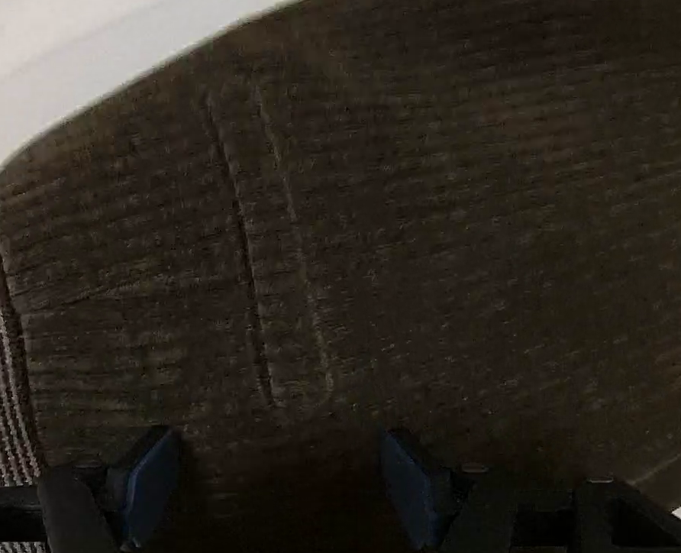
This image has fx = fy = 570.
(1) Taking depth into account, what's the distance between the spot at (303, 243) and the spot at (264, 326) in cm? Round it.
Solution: 3
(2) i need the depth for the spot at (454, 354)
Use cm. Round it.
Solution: 17
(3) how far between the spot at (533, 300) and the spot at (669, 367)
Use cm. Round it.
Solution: 6
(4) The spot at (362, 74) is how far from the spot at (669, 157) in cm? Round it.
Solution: 12
